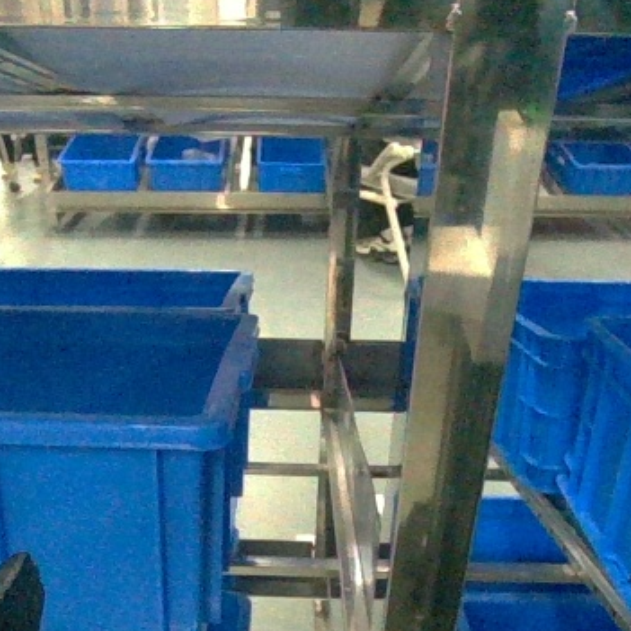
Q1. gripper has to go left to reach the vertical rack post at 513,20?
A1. no

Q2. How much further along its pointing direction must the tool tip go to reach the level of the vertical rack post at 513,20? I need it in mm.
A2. 185 millimetres

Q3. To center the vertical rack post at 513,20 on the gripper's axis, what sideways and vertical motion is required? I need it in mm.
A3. right: 65 millimetres, up: 62 millimetres

